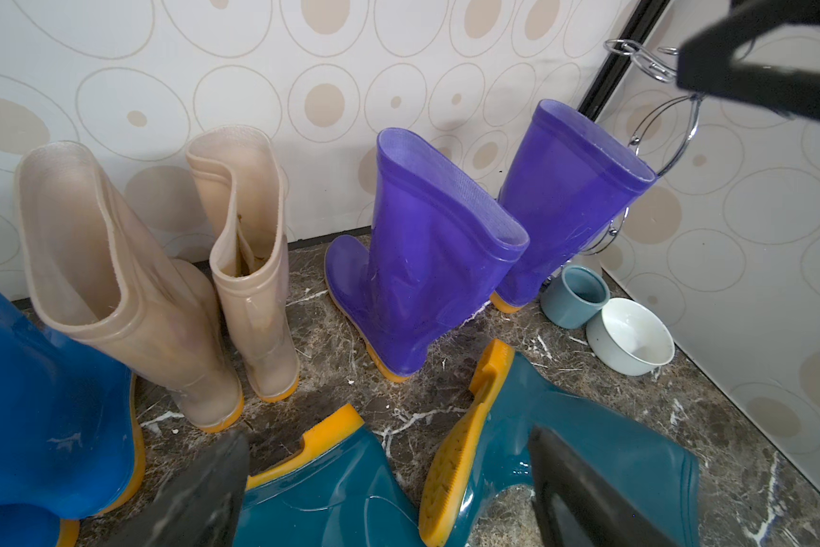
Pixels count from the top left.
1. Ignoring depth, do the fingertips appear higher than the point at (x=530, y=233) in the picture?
no
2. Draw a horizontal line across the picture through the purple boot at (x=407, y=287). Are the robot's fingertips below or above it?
below
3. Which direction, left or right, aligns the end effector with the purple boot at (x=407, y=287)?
right
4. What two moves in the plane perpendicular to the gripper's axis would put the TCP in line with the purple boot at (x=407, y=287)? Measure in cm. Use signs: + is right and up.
[2.1, -7.5]
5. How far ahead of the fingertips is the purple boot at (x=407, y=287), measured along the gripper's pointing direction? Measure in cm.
21.5
